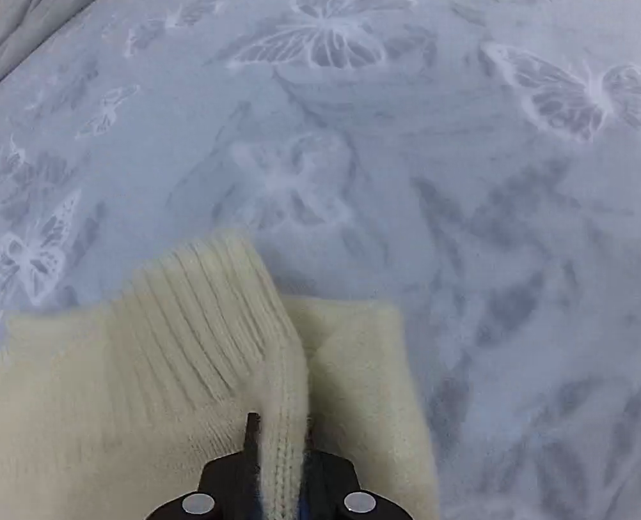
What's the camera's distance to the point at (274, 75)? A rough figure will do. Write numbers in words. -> twenty-three centimetres
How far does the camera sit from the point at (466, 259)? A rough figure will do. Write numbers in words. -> fourteen centimetres
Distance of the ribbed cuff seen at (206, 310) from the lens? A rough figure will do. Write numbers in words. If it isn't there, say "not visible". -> fourteen centimetres
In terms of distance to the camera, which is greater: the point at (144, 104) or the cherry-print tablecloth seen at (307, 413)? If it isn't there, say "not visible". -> not visible
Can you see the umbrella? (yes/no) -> no
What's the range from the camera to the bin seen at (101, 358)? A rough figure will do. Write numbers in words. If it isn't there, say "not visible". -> not visible
